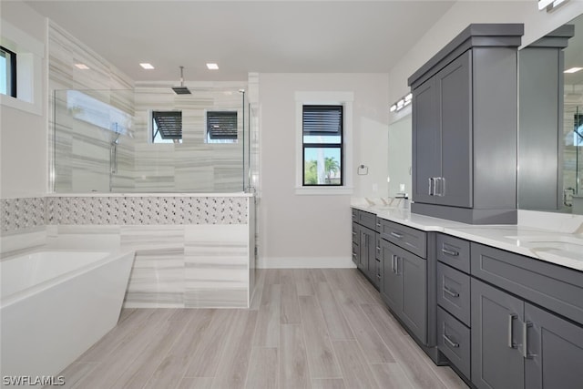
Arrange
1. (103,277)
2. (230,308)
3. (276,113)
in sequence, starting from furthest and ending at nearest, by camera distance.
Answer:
(276,113) > (230,308) > (103,277)

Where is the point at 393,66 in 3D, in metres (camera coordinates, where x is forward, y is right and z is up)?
(3.93, 1.40, 1.75)

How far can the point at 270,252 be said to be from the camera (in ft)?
13.5

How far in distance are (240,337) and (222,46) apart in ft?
10.0

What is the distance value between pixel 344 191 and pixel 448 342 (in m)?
2.61

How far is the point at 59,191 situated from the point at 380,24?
11.8 feet

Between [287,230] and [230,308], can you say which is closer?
[230,308]

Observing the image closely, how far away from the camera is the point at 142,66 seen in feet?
12.6

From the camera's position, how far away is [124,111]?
122 inches

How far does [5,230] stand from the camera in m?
2.34

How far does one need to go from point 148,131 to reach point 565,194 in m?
3.39

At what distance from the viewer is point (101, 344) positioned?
2.08 metres

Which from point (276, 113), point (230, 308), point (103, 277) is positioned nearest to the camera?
point (103, 277)

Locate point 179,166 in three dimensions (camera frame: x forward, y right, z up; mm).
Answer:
(2920, -1131, 286)

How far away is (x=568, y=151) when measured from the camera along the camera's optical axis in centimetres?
154

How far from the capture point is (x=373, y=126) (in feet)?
13.8

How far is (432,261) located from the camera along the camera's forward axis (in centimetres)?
187

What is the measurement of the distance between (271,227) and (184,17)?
8.74ft

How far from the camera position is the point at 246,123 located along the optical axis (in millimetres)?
3072

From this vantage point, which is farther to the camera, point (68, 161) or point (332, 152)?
point (332, 152)

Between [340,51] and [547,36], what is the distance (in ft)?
7.10

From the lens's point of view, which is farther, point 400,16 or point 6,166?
point 400,16

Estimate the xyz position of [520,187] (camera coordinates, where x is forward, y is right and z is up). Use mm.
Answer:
(1852, 1473, 47)
